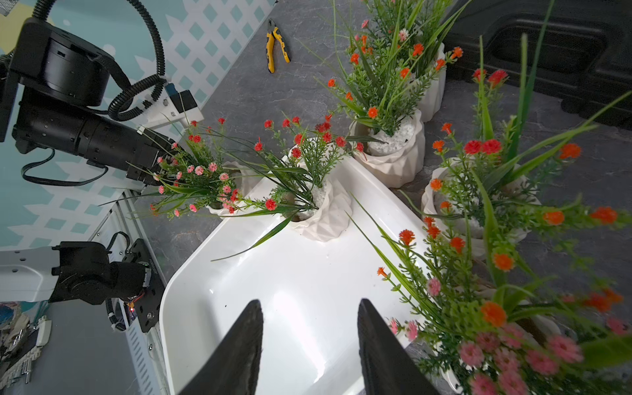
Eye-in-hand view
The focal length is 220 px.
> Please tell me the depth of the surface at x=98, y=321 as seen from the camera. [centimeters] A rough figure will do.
50 cm
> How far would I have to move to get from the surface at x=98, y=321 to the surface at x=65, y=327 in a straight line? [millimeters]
149 mm
